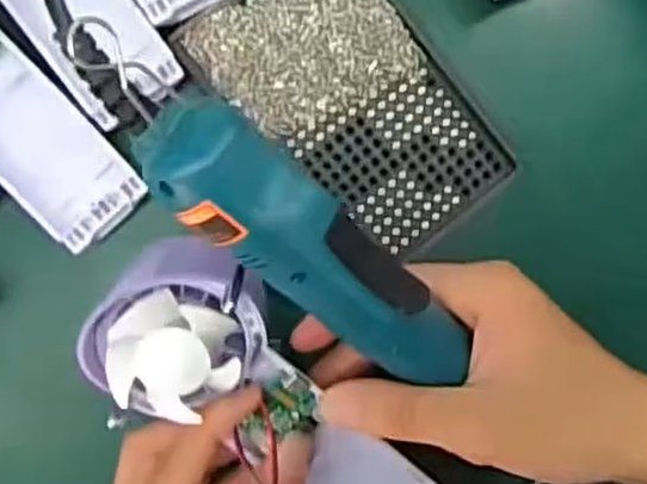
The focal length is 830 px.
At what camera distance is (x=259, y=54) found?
353 mm

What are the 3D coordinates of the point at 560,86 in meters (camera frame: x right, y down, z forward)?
(0.124, -0.081, 0.431)

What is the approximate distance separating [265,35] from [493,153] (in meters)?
0.111

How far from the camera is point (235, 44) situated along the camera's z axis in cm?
35.2

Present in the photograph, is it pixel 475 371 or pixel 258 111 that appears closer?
pixel 475 371

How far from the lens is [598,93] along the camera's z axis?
429 millimetres

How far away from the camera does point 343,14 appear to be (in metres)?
0.354

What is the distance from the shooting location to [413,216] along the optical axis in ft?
1.200

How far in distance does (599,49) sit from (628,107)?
34mm

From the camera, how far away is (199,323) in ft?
0.956

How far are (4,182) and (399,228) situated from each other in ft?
0.543

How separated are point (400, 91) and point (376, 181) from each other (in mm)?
41

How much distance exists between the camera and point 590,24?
423mm

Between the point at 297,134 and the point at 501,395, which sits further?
the point at 297,134

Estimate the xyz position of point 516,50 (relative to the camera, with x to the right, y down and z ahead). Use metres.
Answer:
(0.100, -0.099, 0.430)

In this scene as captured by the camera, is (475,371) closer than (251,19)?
Yes

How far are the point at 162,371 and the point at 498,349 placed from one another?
124mm

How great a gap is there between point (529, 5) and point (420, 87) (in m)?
0.101

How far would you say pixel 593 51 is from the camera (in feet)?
1.396

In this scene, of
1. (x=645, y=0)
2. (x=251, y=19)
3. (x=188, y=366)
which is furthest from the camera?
(x=645, y=0)

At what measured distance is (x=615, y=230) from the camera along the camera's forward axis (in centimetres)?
43.4

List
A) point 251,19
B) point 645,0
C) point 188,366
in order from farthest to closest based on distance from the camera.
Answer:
point 645,0 > point 251,19 > point 188,366

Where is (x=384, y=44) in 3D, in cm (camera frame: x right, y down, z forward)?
(2.7, -8.5, 35.9)
